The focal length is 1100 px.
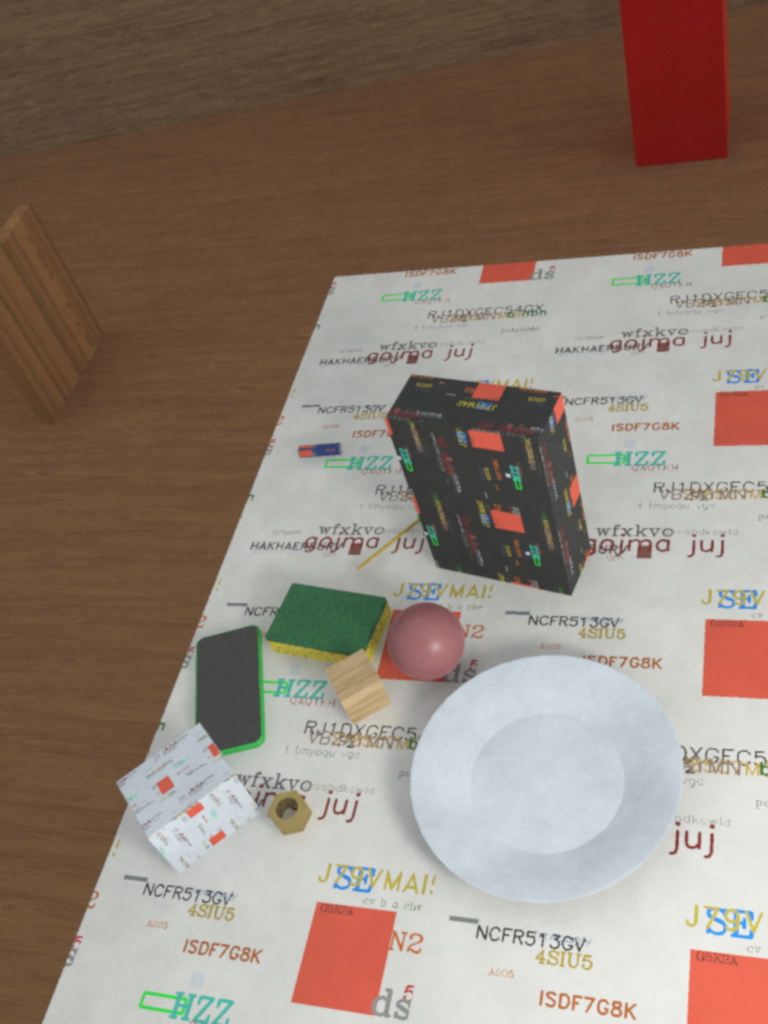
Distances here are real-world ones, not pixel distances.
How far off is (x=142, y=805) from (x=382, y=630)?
0.282 m

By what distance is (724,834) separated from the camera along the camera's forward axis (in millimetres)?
869

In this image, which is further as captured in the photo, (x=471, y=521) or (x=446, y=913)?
(x=471, y=521)

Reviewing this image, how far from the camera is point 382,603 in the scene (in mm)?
1078

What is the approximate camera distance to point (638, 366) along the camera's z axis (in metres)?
1.246

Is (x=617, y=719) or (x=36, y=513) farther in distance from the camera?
(x=36, y=513)

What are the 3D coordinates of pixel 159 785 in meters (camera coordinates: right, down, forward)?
(-0.194, 0.236, 0.952)

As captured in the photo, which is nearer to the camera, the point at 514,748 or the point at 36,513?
the point at 514,748

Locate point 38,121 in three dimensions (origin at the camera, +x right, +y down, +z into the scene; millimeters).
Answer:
(-1108, -1252, 3538)

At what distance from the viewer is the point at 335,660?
3.510 feet

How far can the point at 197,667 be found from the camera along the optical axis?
1.108m

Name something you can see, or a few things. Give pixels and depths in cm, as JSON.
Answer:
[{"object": "ball", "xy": [426, 641], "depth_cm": 98.7}, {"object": "box", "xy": [187, 798], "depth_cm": 93.6}]

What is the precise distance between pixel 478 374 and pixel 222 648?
1.477 feet

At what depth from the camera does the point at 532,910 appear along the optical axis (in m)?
0.867

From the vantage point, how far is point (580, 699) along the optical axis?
97.1cm

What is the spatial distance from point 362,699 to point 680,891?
31.8cm

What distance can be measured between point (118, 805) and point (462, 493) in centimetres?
110.2

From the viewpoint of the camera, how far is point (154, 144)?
3.439m
